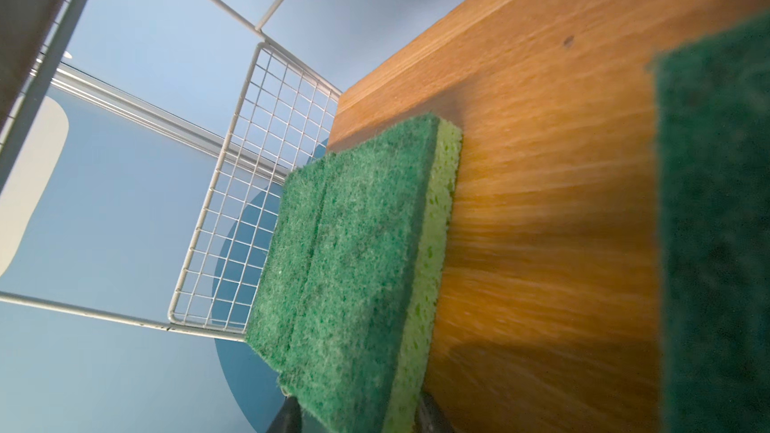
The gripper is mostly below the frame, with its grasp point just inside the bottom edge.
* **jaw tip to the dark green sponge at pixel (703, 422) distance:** 7.8 cm.
